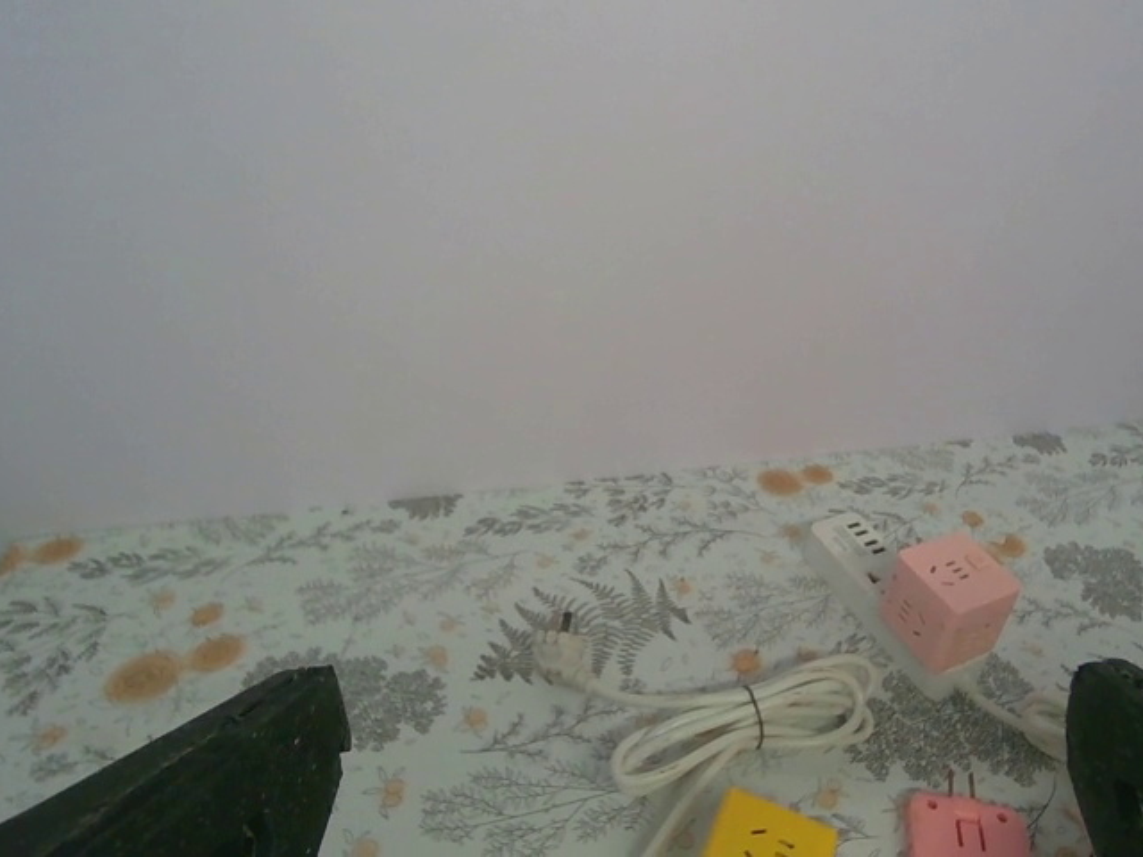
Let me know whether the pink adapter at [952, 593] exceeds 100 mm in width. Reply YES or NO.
NO
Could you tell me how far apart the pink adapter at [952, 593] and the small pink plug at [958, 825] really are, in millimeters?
131 mm
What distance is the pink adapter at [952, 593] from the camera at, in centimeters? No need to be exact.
48 cm
